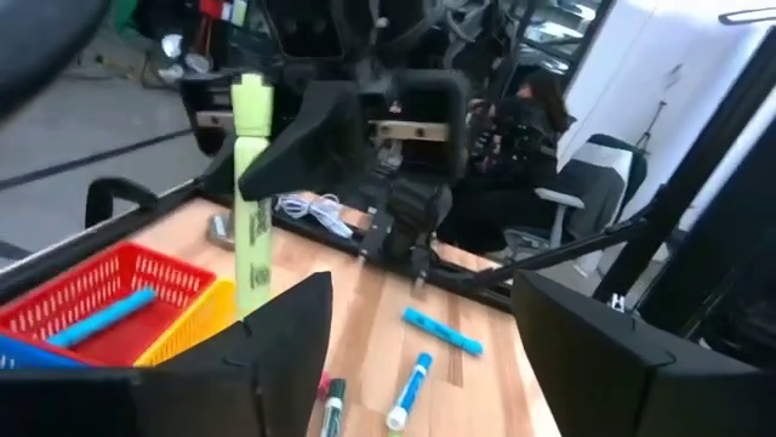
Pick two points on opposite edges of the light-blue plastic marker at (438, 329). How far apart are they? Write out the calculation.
Real span ≈ 12.4 cm
Endpoints: (404, 312), (482, 351)
Span in the image = √((482 − 404)² + (351 − 312)²) = 87 px
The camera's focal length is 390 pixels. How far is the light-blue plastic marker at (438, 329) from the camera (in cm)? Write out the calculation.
Distance = focal length × real span ÷ span in the image = 390 × 12.4 ÷ 87 = 55.6 cm
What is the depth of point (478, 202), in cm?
208.9
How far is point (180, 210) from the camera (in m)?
0.628
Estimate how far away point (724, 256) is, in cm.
235.4
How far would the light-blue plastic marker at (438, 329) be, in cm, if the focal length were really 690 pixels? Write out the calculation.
Distance = focal length × real span ÷ span in the image = 690 × 12.4 ÷ 87 = 98.3 cm
